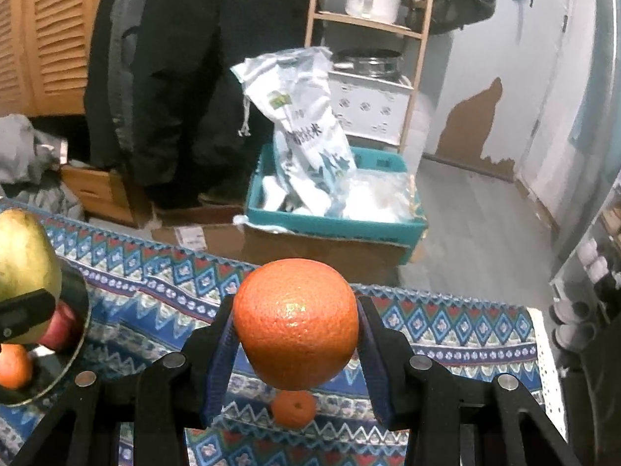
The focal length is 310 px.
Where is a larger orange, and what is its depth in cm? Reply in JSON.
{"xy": [294, 310], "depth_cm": 9.1}
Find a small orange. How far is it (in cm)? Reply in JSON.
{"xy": [291, 410], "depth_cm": 26.4}
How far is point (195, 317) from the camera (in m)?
0.356
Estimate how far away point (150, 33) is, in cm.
46.5
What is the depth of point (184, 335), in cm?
33.6
